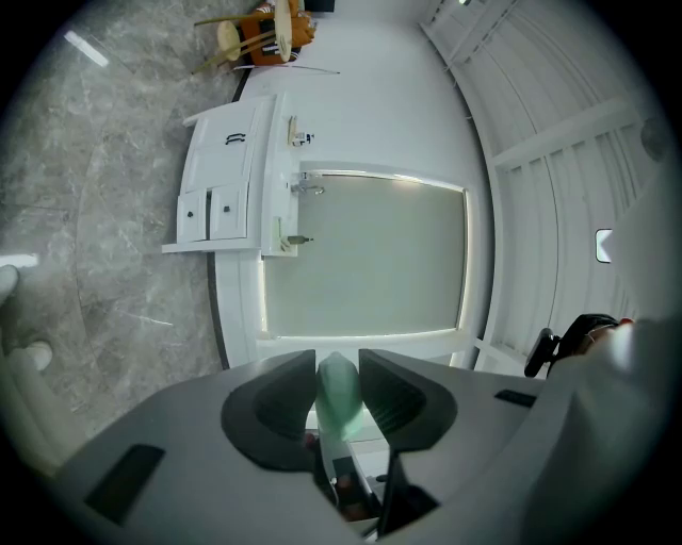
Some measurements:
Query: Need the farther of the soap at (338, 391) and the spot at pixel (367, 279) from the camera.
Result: spot at pixel (367, 279)
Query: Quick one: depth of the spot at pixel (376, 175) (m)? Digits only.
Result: 1.36
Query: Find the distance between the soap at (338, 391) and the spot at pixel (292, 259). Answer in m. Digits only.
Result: 1.39
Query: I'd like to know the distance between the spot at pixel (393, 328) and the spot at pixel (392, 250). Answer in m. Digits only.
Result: 0.77
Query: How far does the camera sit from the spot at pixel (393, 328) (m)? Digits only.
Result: 1.52
